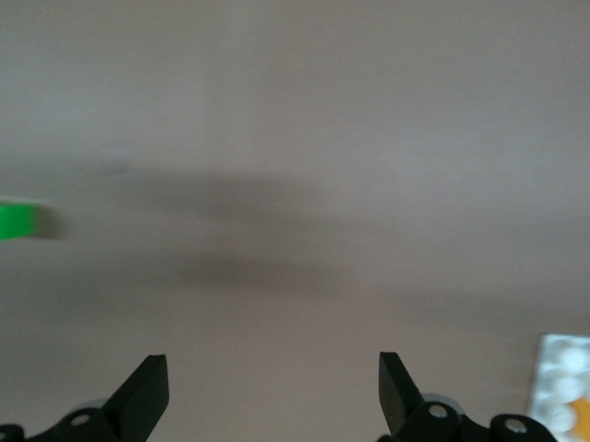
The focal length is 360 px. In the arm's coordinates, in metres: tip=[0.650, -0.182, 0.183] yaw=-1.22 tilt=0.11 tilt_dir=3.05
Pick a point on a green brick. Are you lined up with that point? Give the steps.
Green brick: at (17, 221)
Spot straight below the gripper: (296, 252)
Gap right in the image: about -0.264 m
Gap up in the image: about 0.038 m
Image right, in the arm's axes = (cos(yaw), sin(yaw)) = (cos(-1.22), sin(-1.22)) = (0.344, -0.939)
Image up, in the arm's axes = (-sin(yaw), cos(yaw)) = (0.939, 0.344)
Move = gap right * image right + gap up * image up = -0.264 * (0.344, -0.939) + 0.038 * (0.939, 0.344) = (-0.055, 0.261) m
Goal = tip + move = (0.650, -0.182) + (-0.055, 0.261) = (0.595, 0.079) m
Length of the move = sqrt((-0.055)^2 + 0.261^2) = 0.267 m
Lined up (within 0.02 m)? 0.267 >= 0.02, so no
